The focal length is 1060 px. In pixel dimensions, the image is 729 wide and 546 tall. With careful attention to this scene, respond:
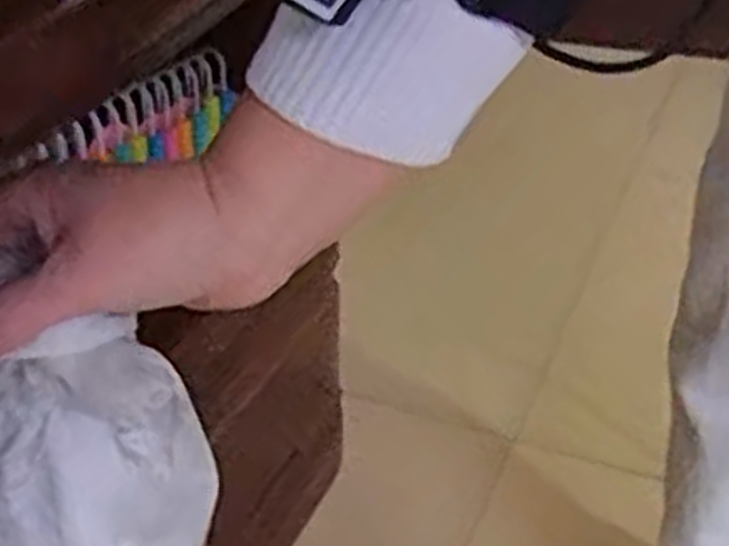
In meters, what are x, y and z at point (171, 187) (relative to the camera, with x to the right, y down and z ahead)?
(-0.065, -0.029, 0.357)

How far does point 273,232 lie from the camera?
1.188 feet

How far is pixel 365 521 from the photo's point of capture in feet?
2.87

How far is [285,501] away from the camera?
0.81 metres

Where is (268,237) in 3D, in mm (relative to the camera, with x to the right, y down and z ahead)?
(-33, -12, 362)

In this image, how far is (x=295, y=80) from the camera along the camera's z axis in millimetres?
345

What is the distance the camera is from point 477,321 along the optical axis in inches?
44.41

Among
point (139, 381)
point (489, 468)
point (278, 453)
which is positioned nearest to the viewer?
point (139, 381)

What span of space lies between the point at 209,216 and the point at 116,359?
0.266 ft

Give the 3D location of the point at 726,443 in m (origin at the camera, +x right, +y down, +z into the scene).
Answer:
(0.185, 0.087, 0.548)

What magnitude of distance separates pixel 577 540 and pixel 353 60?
24.85 inches

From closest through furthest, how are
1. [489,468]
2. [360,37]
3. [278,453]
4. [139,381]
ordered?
[360,37], [139,381], [278,453], [489,468]

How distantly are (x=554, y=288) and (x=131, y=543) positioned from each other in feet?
2.69

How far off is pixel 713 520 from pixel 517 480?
0.36 metres

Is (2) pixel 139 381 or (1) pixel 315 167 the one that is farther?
(2) pixel 139 381

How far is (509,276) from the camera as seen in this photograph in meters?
1.17

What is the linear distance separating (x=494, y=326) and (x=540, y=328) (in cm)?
5.6

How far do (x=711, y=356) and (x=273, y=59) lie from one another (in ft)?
0.95

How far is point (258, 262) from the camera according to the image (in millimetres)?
369

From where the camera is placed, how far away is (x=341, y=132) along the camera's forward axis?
1.130 feet

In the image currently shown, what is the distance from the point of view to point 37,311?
362mm

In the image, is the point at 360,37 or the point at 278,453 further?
the point at 278,453
